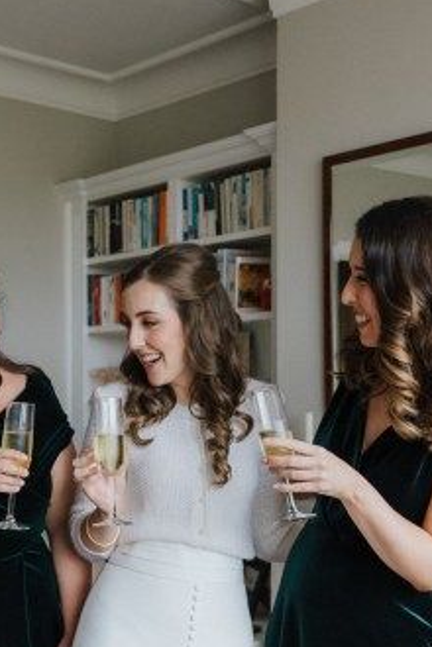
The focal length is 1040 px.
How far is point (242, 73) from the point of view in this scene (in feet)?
14.8

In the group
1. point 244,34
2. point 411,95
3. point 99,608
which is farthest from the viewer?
point 244,34

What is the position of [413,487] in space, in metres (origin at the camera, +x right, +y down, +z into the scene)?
(0.31, 0.25, 1.61)

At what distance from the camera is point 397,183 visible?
3.35 meters

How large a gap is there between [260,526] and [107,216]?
3156 mm

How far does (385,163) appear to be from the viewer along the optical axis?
338 centimetres

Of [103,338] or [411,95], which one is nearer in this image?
[411,95]

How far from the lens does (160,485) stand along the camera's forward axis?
1857mm

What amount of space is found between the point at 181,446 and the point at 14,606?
17.4 inches

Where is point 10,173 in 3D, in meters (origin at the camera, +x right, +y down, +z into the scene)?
(-0.96, -0.70, 4.88)

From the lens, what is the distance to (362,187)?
3464mm

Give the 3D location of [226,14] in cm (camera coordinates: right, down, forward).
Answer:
(4, -121, 419)

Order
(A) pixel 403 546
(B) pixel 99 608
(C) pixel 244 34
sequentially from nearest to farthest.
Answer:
(A) pixel 403 546
(B) pixel 99 608
(C) pixel 244 34

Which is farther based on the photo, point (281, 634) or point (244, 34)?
point (244, 34)

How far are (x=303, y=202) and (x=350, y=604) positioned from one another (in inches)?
88.4

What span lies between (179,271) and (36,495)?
1.69 feet

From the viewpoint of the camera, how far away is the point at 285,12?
3.77 m

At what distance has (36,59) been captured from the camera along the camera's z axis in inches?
184

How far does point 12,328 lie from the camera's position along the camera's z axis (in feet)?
15.9

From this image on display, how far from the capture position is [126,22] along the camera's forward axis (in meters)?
4.27

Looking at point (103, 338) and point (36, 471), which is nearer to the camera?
point (36, 471)

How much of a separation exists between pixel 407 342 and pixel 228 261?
2.58 metres

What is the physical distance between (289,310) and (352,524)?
210 centimetres
